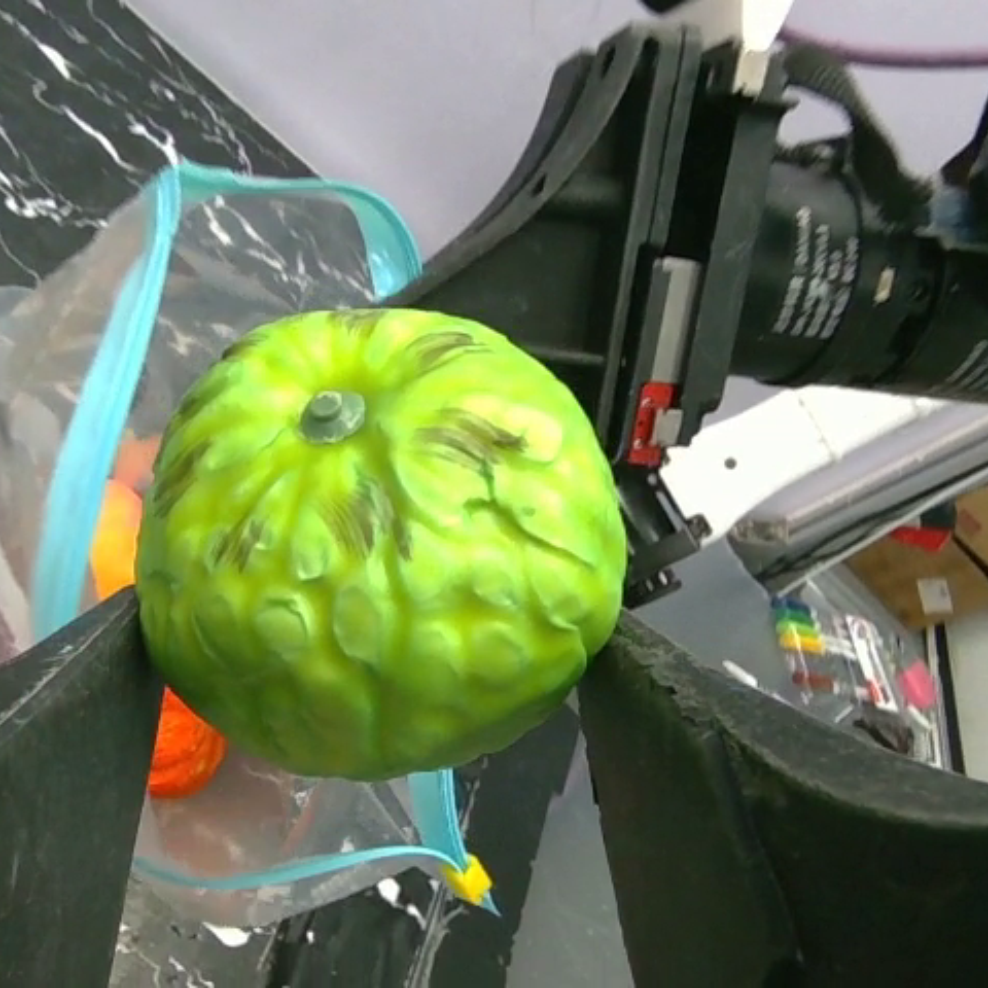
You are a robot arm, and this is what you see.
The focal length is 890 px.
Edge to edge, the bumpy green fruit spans 2.5 inches.
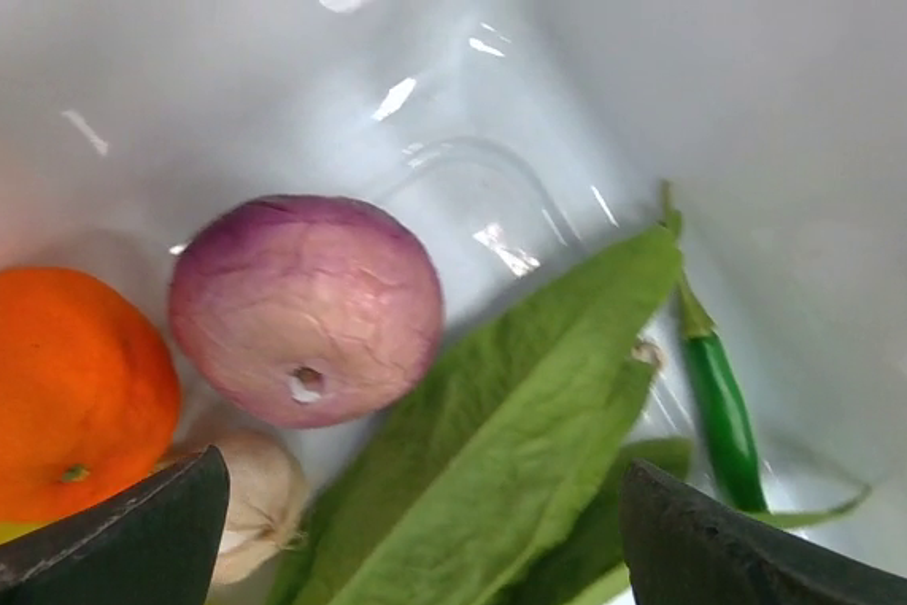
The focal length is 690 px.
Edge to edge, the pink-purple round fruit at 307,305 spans 2.8 inches.
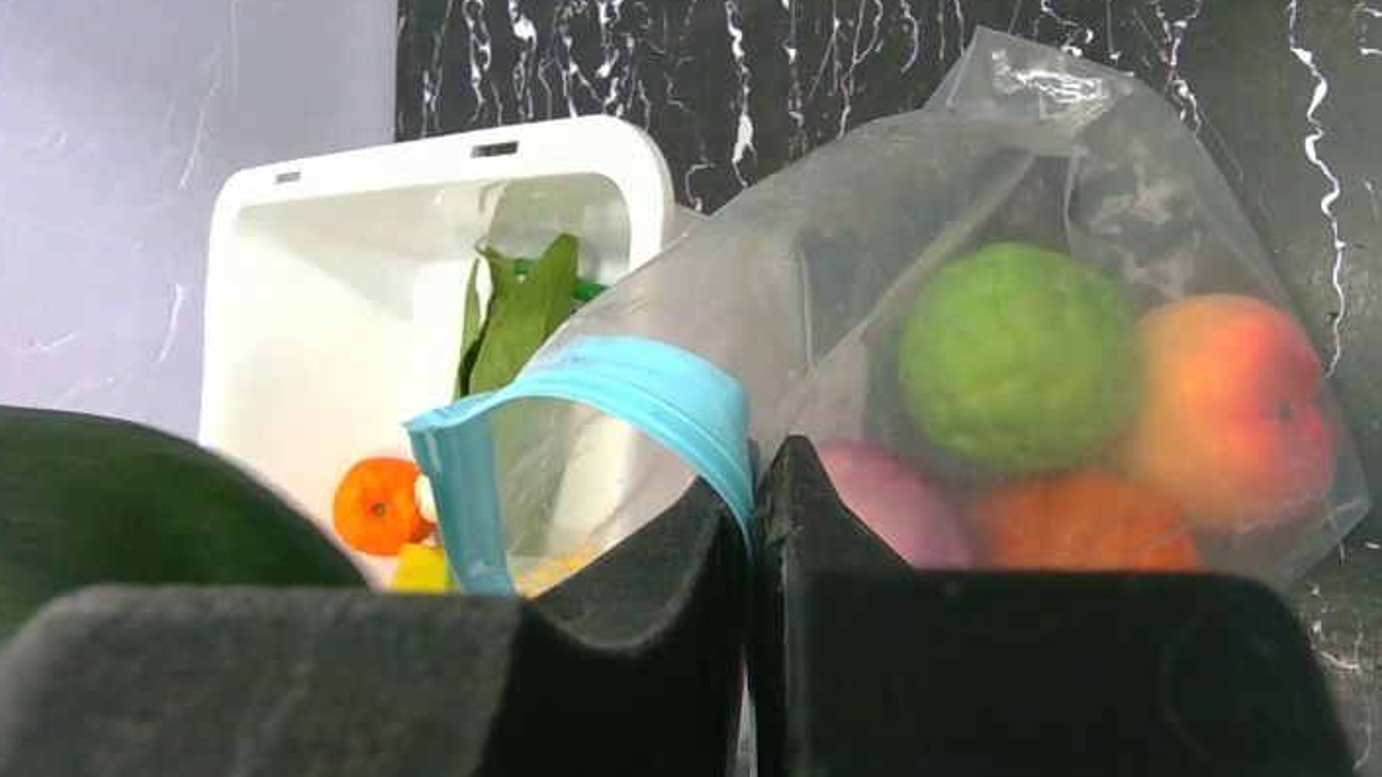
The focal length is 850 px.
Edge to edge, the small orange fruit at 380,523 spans 2.4 inches.
